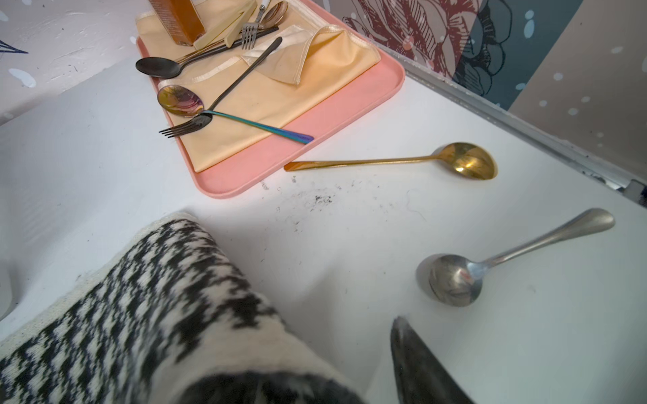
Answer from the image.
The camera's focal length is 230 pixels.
[request] If the image is revealed gradually from the bottom up, which of the gold spoon at x=461, y=161 or the silver spoon at x=451, y=280 appears last?
[reply] the gold spoon
[request] Sweeping upward from the bottom border of the picture, would the gold spoon at x=461, y=161 be reached before the silver spoon at x=451, y=280?
[reply] no
